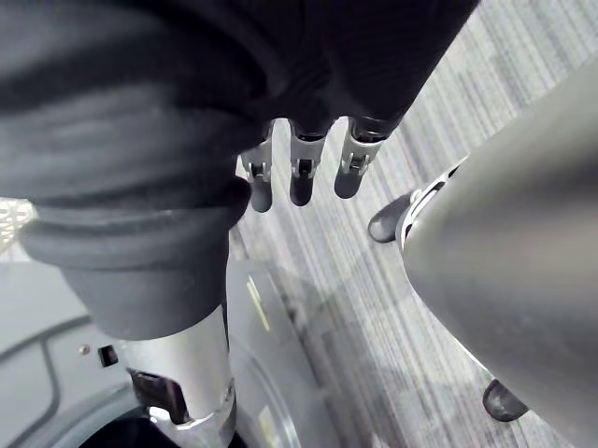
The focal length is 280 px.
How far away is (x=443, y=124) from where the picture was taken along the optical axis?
21.98 inches

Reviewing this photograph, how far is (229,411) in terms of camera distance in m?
0.070

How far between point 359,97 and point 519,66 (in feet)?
2.194

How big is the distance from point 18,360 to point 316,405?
0.511 m

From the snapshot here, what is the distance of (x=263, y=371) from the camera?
44.1 centimetres

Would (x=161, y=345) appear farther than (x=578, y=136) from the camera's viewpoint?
No

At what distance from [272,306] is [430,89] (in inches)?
21.38

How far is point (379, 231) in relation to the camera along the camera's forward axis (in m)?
0.581

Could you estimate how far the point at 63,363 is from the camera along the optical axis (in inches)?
8.26

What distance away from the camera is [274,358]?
0.489 metres

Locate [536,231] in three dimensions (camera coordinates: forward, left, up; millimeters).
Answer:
(99, -86, 1)

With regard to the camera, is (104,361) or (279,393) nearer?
(104,361)

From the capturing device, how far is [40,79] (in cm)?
2.9

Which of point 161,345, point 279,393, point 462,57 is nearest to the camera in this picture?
point 161,345

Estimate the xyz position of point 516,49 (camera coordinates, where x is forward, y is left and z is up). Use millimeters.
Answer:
(525, -426, 352)

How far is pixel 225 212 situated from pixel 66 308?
0.252 meters

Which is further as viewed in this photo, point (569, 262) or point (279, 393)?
point (279, 393)

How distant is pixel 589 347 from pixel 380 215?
1.671 feet

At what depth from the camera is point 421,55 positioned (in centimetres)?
6.3

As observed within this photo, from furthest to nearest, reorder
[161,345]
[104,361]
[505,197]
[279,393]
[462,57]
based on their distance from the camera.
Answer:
[462,57]
[279,393]
[104,361]
[505,197]
[161,345]

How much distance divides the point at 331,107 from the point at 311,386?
23.92 inches

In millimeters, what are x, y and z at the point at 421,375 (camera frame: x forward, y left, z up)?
(552, -256, -273)

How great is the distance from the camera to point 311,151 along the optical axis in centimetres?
15.5
